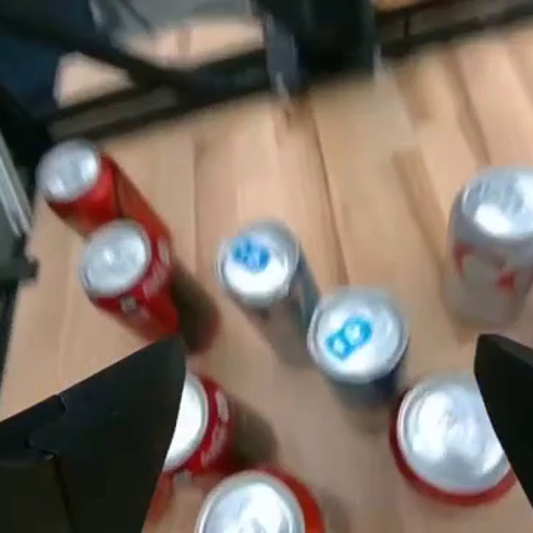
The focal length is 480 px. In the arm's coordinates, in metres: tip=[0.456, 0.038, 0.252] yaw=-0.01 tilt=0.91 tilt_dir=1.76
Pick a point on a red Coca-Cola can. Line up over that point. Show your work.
Red Coca-Cola can: pixel (138, 283)
Spot straight below the gripper: (399, 481)
Offset right in the image ≈ -0.149 m
Offset up in the image ≈ 0.112 m
Image right, in the arm's axes = (cos(yaw), sin(yaw)) = (cos(-0.01), sin(-0.01)) = (1.000, -0.010)
Image up, in the arm's axes = (-sin(yaw), cos(yaw)) = (0.010, 1.000)
Move = offset right × image right + offset up × image up = -0.149 × (1.000, -0.010) + 0.112 × (0.010, 1.000) = (-0.148, 0.113) m
Goal = tip + move = (0.456, 0.038) + (-0.148, 0.113) = (0.308, 0.151) m
Distance to move = √((-0.148)² + 0.113²) = 0.186 m
Lined up before moving (within 0.02 m)? 0.186 ≥ 0.02, so no
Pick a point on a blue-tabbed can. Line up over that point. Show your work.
Blue-tabbed can: pixel (359, 333)
Spot straight below the gripper: (399, 481)
Offset right in the image ≈ -0.007 m
Offset up in the image ≈ 0.056 m
Image right, in the arm's axes = (cos(yaw), sin(yaw)) = (cos(-0.01), sin(-0.01)) = (1.000, -0.010)
Image up, in the arm's axes = (-sin(yaw), cos(yaw)) = (0.010, 1.000)
Move = offset right × image right + offset up × image up = -0.007 × (1.000, -0.010) + 0.056 × (0.010, 1.000) = (-0.006, 0.056) m
Goal = tip + move = (0.456, 0.038) + (-0.006, 0.056) = (0.450, 0.094) m
Distance to move = √((-0.006)² + 0.056²) = 0.056 m
Lined up before moving (within 0.02 m)? 0.056 ≥ 0.02, so no
